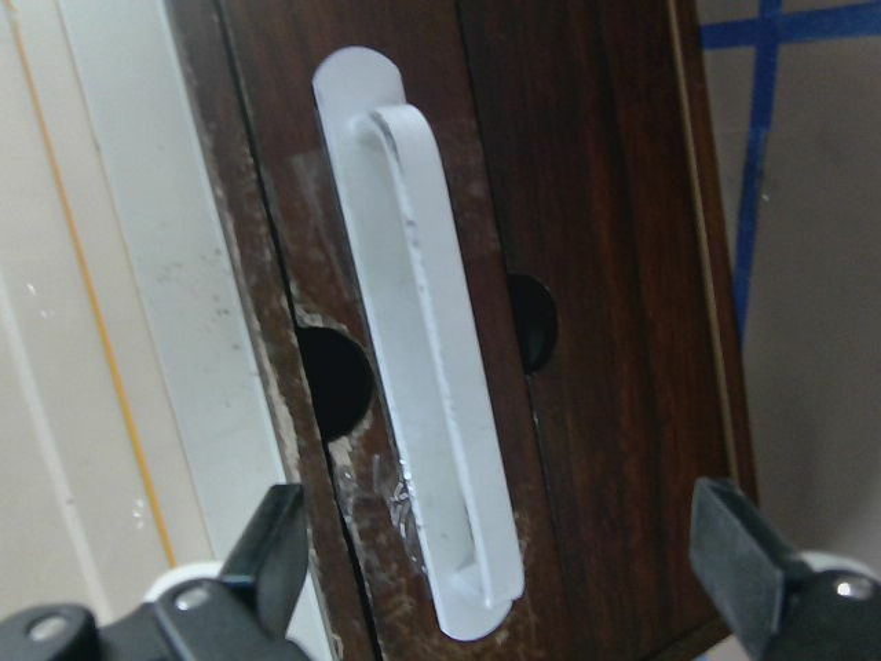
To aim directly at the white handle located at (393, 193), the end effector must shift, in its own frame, up.
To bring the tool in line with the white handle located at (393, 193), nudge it left.
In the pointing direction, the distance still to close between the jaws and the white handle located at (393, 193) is 5 cm.
